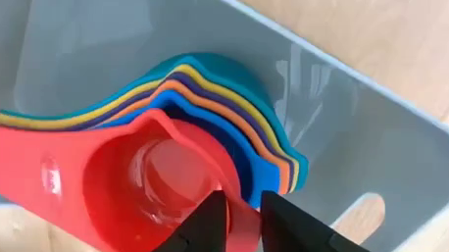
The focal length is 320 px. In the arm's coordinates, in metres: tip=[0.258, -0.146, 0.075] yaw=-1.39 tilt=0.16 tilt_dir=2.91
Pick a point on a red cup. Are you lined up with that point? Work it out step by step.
Red cup: pixel (124, 190)
Where the gripper would land: (244, 205)
Offset right in the image ≈ -0.050 m
Offset up in the image ≈ -0.010 m, after correcting for the viewing angle (in raw pixels, the point is above the landing spot)
Image right, in the arm's axes = (cos(yaw), sin(yaw)) = (cos(-1.39), sin(-1.39)) = (0.180, -0.984)
Image up, in the arm's axes = (-sin(yaw), cos(yaw)) = (0.984, 0.180)
Move = offset right · image right + offset up · image up = -0.050 · (0.180, -0.984) + (-0.010) · (0.984, 0.180) = (-0.019, 0.047) m
New position = tip + move = (0.258, -0.146) + (-0.019, 0.047) = (0.239, -0.099) m
Length of the move = √((-0.019)² + 0.047²) = 0.051 m
Lined up (within 0.02 m)? 0.051 ≥ 0.02, so no
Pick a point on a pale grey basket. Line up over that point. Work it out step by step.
Pale grey basket: pixel (369, 142)
Where the gripper would land: (244, 205)
Offset right in the image ≈ 0.069 m
Offset up in the image ≈ -0.010 m, after correcting for the viewing angle (in raw pixels, the point is above the landing spot)
Image right, in the arm's axes = (cos(yaw), sin(yaw)) = (cos(-1.39), sin(-1.39)) = (0.180, -0.984)
Image up, in the arm's axes = (-sin(yaw), cos(yaw)) = (0.984, 0.180)
Move = offset right · image right + offset up · image up = 0.069 · (0.180, -0.984) + (-0.010) · (0.984, 0.180) = (0.003, -0.070) m
New position = tip + move = (0.258, -0.146) + (0.003, -0.070) = (0.261, -0.216) m
Length of the move = √(0.003² + (-0.070)²) = 0.070 m
Lined up before moving (within 0.02 m)? 0.070 ≥ 0.02, so no
